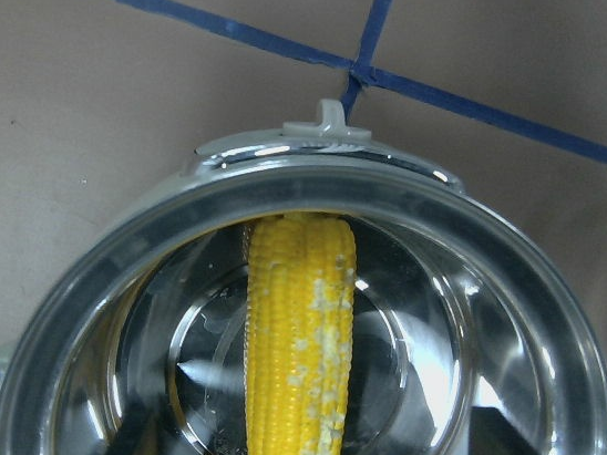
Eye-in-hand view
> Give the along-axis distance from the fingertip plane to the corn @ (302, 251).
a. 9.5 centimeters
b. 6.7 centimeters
b
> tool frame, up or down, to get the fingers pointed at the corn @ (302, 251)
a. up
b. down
a
